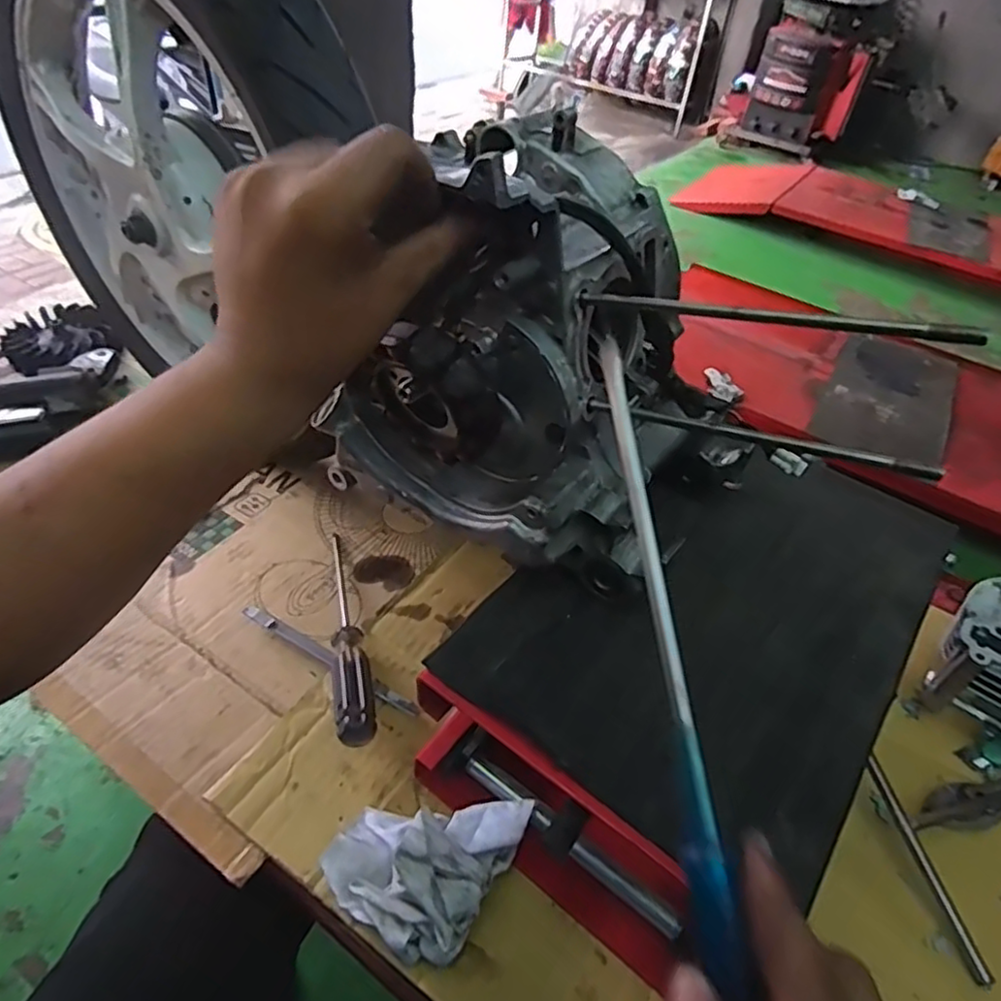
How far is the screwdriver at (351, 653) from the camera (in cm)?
55.1
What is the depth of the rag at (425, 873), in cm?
41.9
